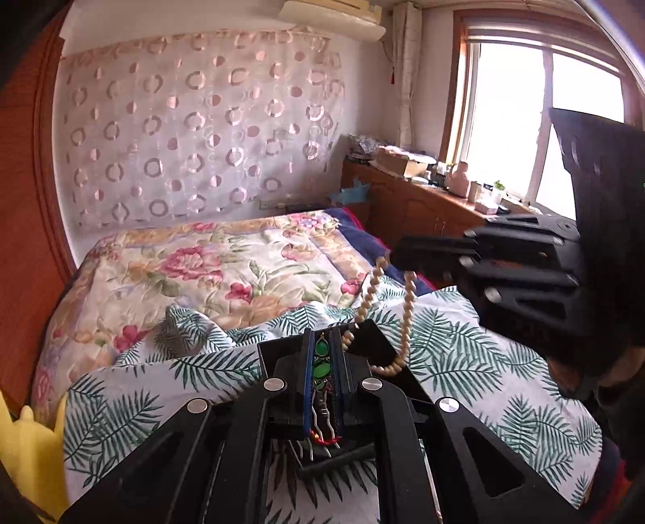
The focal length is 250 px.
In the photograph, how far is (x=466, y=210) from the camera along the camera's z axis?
118.0 cm

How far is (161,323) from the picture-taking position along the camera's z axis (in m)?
0.600

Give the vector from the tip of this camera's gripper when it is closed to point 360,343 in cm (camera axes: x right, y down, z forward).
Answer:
(4.3, 4.2, 13.8)

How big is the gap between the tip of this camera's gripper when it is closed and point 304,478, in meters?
0.151

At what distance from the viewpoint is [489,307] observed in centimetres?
8.4

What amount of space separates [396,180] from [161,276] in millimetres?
1539

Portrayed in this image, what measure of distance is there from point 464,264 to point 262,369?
0.181 metres

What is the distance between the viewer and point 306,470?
135 mm

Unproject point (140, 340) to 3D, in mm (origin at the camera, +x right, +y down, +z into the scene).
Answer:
(-513, 187, 543)

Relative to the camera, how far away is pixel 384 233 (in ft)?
5.953

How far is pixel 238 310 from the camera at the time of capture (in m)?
0.716

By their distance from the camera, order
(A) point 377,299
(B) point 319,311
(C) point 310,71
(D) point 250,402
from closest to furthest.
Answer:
(D) point 250,402, (B) point 319,311, (A) point 377,299, (C) point 310,71

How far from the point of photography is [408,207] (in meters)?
1.559

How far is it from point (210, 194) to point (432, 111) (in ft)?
6.230

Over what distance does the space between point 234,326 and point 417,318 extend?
50.0cm

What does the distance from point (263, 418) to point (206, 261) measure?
0.972 meters

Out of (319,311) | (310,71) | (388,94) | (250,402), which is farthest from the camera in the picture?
(388,94)

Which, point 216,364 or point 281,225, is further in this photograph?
point 281,225

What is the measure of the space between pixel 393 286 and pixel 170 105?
5.973 ft

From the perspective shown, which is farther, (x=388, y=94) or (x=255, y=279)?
(x=388, y=94)

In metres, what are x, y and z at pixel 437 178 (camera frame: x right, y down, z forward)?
(0.854, -0.706, 1.592)

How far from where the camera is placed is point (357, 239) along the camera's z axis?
1213 millimetres

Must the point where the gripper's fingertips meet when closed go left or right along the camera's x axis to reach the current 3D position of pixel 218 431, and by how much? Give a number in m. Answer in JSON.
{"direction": "left", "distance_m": 0.032}

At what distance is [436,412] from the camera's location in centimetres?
6.3

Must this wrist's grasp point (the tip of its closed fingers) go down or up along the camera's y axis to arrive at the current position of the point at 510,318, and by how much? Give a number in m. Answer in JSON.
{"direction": "up", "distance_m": 0.018}

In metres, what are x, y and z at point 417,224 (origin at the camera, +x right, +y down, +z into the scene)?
(0.628, -0.332, 1.536)
